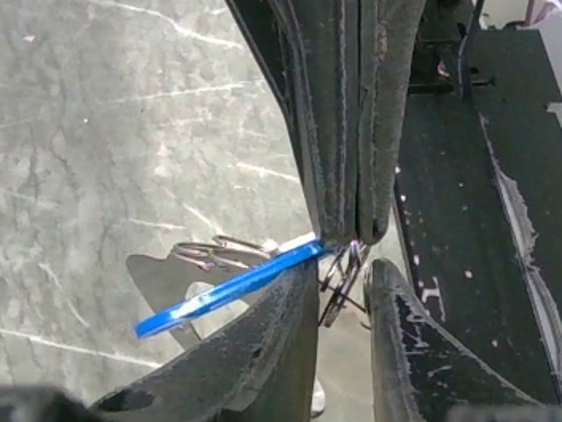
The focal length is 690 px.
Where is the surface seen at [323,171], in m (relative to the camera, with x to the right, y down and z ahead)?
(0.008, -0.007, 0.118)

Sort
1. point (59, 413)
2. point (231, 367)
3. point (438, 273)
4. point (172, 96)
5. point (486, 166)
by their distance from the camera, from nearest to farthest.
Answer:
point (59, 413), point (231, 367), point (438, 273), point (486, 166), point (172, 96)

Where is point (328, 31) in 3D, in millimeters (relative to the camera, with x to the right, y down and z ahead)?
(8, -28, 107)

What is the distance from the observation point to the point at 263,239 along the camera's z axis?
38.8 centimetres

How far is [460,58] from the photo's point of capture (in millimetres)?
430

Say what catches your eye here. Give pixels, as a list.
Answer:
- keyring (343,284)

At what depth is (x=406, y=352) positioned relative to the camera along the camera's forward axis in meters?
0.09

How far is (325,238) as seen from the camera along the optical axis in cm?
12.5

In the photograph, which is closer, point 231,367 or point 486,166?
point 231,367

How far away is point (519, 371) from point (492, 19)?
0.25m

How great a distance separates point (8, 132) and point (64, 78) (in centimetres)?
4.9

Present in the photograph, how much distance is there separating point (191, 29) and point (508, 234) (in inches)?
9.73

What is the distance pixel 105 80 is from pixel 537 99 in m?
0.28

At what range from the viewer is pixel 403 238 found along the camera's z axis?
1.274 feet

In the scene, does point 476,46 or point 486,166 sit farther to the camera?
point 476,46

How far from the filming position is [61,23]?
47.0 centimetres

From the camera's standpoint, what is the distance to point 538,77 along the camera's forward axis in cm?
44.1

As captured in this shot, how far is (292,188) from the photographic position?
0.41 m
